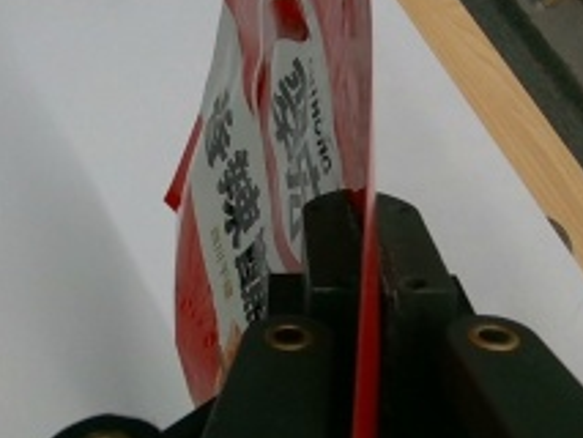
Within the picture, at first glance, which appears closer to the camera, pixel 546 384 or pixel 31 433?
pixel 546 384

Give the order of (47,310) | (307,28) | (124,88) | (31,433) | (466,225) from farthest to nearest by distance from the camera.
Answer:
1. (466,225)
2. (124,88)
3. (47,310)
4. (31,433)
5. (307,28)

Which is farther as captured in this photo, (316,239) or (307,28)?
(307,28)

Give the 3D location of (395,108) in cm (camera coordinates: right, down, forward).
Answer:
(8.3, -8.9, 47.2)

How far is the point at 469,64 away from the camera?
1.773 feet

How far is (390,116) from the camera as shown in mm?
467

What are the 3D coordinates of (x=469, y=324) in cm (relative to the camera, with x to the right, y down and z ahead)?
(2.2, 1.3, 7.4)

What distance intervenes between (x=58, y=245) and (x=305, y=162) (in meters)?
0.271

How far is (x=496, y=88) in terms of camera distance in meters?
0.537

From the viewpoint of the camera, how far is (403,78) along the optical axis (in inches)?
19.18

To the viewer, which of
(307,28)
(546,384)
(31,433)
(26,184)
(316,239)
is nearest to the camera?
(546,384)

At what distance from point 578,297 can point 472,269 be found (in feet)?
0.299

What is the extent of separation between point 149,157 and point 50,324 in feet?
0.407

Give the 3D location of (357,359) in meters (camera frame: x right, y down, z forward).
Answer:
(0.009, 0.019, 0.080)

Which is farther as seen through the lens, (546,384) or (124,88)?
(124,88)

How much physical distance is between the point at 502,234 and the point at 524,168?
0.089 metres

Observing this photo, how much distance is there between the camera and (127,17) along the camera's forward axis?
440 mm

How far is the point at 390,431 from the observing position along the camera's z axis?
0.080 metres

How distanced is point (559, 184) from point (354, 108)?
47.1 centimetres

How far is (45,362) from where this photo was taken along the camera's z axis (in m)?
0.336

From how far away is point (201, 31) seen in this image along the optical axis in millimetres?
453

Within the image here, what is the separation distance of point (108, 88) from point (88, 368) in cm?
19.0

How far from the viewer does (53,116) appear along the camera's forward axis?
395 millimetres
